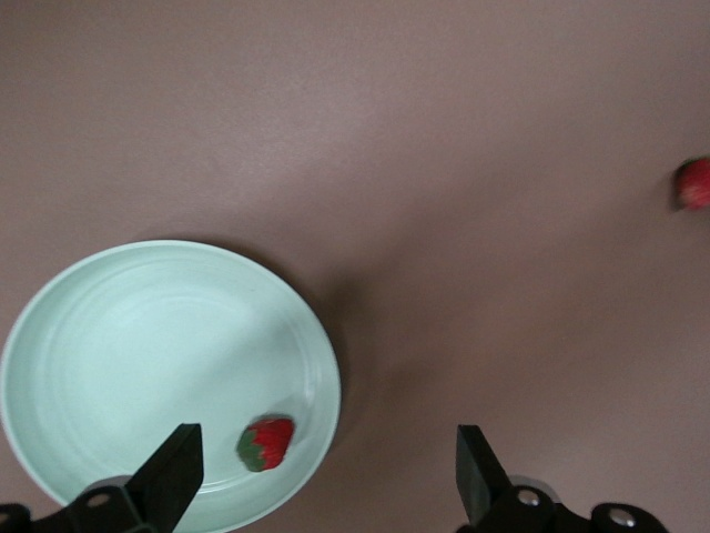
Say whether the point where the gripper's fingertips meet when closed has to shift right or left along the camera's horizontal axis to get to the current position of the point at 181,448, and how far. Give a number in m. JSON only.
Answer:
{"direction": "left", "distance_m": 0.044}

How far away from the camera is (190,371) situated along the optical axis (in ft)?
0.925

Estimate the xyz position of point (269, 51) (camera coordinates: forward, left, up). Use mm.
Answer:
(257, 54, 132)

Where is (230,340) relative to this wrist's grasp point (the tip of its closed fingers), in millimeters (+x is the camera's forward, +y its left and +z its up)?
(117, 74, 17)

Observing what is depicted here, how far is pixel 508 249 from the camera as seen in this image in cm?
29.6

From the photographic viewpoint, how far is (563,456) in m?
0.333

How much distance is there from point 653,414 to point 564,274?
0.144m

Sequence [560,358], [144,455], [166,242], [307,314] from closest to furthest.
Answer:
[166,242], [307,314], [144,455], [560,358]

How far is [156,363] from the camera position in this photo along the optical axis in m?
0.278

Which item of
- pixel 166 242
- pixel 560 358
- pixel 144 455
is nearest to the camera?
pixel 166 242

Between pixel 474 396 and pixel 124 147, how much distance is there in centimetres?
28.6

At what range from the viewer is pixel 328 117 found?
26.7 centimetres

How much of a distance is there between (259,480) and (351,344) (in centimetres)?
11.3

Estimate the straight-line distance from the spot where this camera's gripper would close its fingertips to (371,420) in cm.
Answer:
15.2

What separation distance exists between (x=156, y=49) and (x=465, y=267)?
0.769 ft

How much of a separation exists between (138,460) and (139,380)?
57 mm

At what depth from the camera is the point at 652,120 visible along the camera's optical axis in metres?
0.292

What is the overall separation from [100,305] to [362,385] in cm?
17.7

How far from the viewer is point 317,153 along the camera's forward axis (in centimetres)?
27.1

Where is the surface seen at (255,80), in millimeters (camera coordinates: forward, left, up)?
(259, 62, 115)

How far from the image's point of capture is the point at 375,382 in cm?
30.3

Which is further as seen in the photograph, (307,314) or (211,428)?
(211,428)

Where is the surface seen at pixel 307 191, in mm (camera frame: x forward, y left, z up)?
(274, 32, 51)

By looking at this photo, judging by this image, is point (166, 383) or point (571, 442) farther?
point (571, 442)

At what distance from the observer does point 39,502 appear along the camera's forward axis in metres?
0.292

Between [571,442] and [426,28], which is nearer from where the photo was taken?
[426,28]

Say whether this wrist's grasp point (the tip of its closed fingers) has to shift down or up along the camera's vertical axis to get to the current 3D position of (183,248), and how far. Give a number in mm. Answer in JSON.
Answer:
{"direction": "up", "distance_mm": 76}
